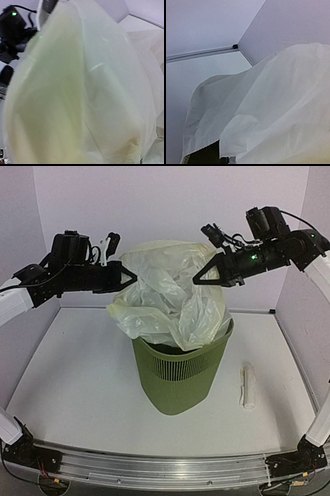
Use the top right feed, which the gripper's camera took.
Query: How far is the surface at <290, 41> from where the picture was taken?
A. 74 cm
B. 279 cm
C. 542 cm
D. 143 cm
Result: A
Query: Can you see whether the surface at <261, 33> or the surface at <201, 73> is farther from the camera?
A. the surface at <261, 33>
B. the surface at <201, 73>
Result: A
Query: i need the depth for the surface at <265, 30>
A. 80 cm
B. 129 cm
C. 49 cm
D. 31 cm
Result: A
Query: Does the surface at <265, 0> fall at a range of less than 180 cm from the camera?
A. No
B. Yes
Result: B
Query: Which is closer to where the photo was taken from, the surface at <263, 16> or the surface at <300, 23>?
A. the surface at <300, 23>
B. the surface at <263, 16>
Result: A
